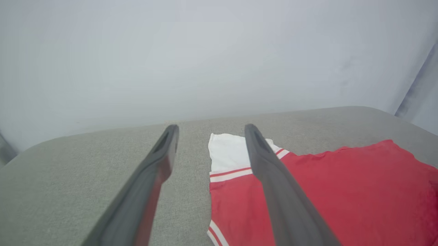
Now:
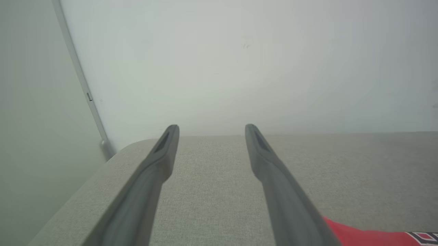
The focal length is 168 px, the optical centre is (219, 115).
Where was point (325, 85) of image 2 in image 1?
[256, 68]
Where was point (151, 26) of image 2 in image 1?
out of view
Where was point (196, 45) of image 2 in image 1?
[110, 17]
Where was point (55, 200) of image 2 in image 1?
out of view
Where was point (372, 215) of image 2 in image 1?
hidden
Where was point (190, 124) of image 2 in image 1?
[115, 114]
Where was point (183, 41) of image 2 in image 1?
[90, 10]
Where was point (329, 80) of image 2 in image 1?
[259, 63]
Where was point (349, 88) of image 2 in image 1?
[277, 71]
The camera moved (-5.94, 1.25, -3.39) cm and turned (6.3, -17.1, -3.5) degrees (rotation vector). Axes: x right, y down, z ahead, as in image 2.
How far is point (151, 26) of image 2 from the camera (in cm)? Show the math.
Match in image 1: out of view, so can't triangulate
Estimated depth ≈ 58.1 cm
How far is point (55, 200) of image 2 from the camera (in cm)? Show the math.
Match in image 1: out of view, so can't triangulate
Estimated depth ≈ 54.3 cm
